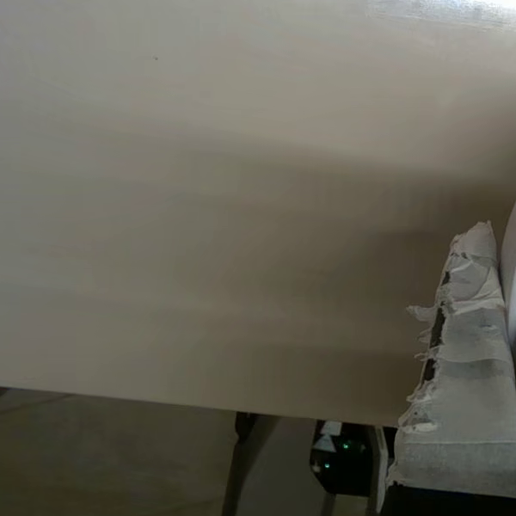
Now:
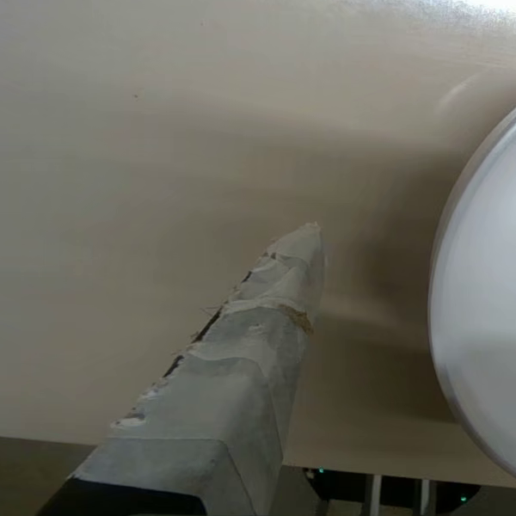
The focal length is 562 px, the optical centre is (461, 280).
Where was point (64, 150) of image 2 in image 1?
[86, 116]
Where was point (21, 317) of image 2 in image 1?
[46, 279]
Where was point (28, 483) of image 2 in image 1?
[36, 483]
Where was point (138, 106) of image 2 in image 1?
[157, 72]
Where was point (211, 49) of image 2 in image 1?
[226, 17]
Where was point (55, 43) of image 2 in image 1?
[78, 12]
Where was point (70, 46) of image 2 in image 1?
[93, 15]
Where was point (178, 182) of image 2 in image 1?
[195, 146]
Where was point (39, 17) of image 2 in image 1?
out of view
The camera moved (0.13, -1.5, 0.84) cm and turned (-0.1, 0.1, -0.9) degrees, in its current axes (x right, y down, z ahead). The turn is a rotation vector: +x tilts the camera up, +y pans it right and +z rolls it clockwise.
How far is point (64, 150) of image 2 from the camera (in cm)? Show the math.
In image 1: (86, 116)
Lens distortion: too large to triangulate
Estimated depth ≈ 16.2 cm
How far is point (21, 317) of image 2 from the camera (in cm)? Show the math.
In image 1: (46, 279)
Lens distortion: too large to triangulate
Estimated depth ≈ 17.7 cm
